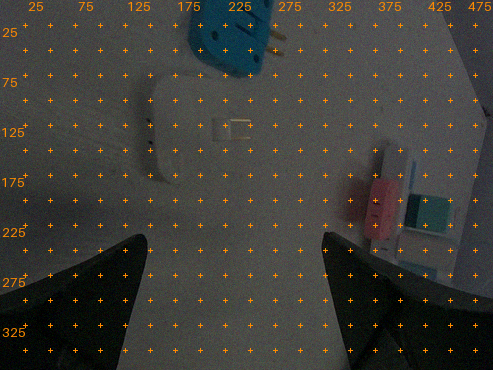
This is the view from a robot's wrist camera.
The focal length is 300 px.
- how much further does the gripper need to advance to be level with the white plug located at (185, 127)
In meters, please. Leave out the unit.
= 0.066
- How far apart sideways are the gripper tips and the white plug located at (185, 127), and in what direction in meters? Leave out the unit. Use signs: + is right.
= -0.031
